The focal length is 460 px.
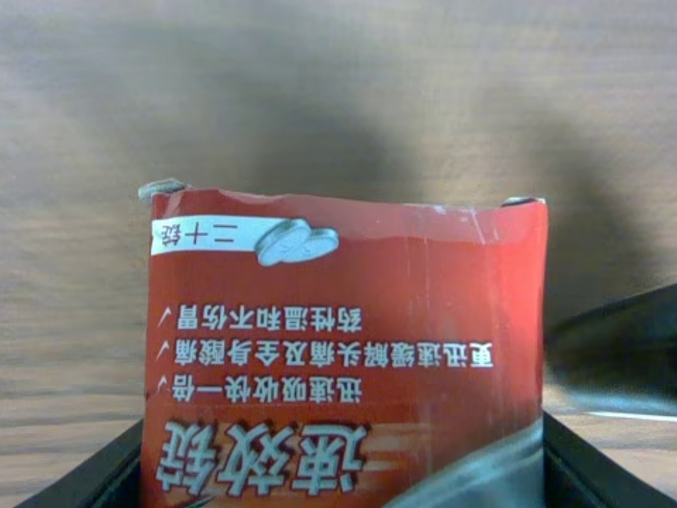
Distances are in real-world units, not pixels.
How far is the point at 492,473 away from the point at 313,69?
0.164 metres

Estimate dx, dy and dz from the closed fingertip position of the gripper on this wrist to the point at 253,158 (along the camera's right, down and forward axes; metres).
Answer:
(-0.031, -0.070, 0.080)

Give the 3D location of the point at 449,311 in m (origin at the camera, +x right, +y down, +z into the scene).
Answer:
(0.018, 0.009, 0.075)

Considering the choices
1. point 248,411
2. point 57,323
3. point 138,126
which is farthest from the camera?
point 138,126

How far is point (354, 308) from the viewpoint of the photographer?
7.4 centimetres

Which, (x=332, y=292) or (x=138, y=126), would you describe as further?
(x=138, y=126)

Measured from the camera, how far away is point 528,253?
81 mm

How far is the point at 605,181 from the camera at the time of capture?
0.178 metres

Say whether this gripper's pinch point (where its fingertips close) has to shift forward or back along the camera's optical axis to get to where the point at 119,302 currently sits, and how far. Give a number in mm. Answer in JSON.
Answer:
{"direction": "forward", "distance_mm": 62}

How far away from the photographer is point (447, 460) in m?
0.070

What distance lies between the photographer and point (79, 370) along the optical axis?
150mm

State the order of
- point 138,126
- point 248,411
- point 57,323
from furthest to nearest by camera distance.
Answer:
point 138,126 > point 57,323 > point 248,411

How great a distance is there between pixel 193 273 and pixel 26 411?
11.8cm

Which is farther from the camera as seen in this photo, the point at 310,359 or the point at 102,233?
the point at 102,233

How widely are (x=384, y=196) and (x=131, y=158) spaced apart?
97mm

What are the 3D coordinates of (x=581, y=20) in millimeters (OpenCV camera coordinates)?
(107, -102, 200)

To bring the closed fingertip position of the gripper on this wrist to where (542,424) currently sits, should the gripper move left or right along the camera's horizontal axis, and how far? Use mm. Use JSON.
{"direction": "right", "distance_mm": 36}

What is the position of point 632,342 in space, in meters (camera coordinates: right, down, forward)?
(0.076, 0.023, 0.118)

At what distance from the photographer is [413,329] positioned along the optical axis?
2.91 inches

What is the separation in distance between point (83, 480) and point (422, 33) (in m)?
0.196

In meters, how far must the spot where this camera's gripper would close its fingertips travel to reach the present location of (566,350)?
0.097

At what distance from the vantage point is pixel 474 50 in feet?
0.634

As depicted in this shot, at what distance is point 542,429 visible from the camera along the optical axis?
0.247 feet

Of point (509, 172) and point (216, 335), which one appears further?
point (509, 172)

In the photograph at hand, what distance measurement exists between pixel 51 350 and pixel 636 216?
21.6cm

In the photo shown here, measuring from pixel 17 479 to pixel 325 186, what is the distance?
0.138 meters

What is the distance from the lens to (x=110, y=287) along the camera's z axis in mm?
159
